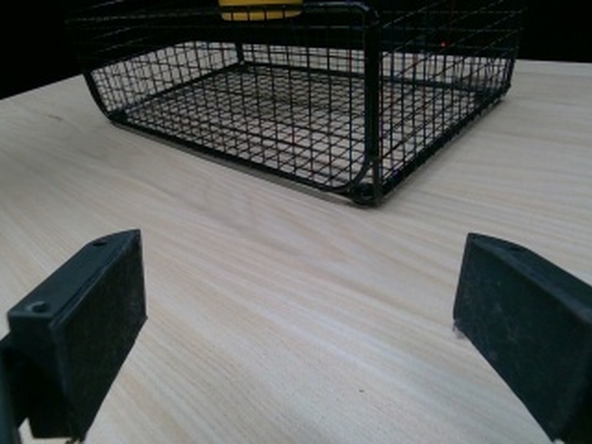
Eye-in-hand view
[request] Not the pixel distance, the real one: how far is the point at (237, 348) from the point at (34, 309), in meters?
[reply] 0.109 meters
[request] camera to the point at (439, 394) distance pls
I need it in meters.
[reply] 0.140 meters
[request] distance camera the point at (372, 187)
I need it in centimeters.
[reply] 23.0 centimeters
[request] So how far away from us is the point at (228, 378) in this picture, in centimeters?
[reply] 15.0 centimeters
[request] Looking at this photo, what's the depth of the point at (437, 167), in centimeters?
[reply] 26.5 centimeters
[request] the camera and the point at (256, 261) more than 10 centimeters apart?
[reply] yes
